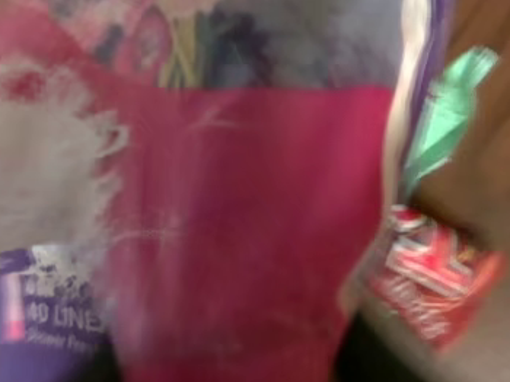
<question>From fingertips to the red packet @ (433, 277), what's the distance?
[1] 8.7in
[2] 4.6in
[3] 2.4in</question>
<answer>2</answer>
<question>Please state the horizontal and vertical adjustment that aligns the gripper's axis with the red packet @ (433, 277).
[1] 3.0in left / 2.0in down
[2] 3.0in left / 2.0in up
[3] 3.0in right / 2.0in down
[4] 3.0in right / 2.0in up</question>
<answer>3</answer>
